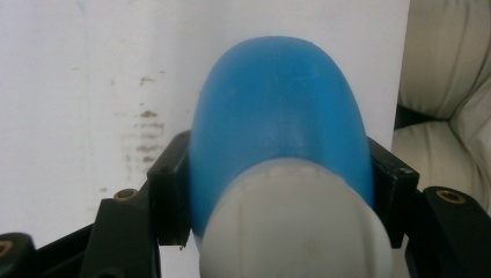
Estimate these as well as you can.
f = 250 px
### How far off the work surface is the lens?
24 cm.

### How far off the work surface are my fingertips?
13 cm.

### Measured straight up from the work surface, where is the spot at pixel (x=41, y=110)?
0 cm.

